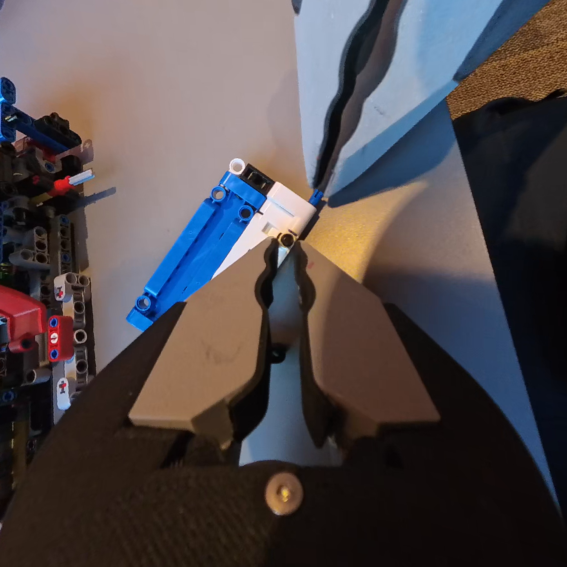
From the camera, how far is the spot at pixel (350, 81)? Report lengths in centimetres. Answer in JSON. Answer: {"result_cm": 11.7}
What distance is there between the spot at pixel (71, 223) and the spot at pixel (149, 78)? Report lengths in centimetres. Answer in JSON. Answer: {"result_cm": 10.5}
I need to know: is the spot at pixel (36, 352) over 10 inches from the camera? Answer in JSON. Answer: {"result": false}
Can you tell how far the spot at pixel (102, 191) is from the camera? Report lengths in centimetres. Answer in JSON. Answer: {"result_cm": 19.7}
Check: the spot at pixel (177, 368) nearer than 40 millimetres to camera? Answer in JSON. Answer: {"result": false}
